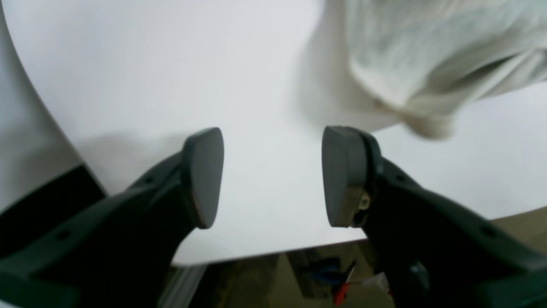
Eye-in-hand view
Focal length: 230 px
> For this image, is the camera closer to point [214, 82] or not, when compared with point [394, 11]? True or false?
false
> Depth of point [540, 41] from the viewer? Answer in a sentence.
Point [540, 41] is at a depth of 13.3 cm.
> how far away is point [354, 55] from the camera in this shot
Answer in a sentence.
The camera depth at point [354, 55] is 16.4 cm.
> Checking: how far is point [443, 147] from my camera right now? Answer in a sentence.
Point [443, 147] has a depth from the camera of 17.8 cm.
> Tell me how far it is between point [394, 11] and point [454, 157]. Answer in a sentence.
Point [394, 11] and point [454, 157] sit about 11.9 cm from each other.
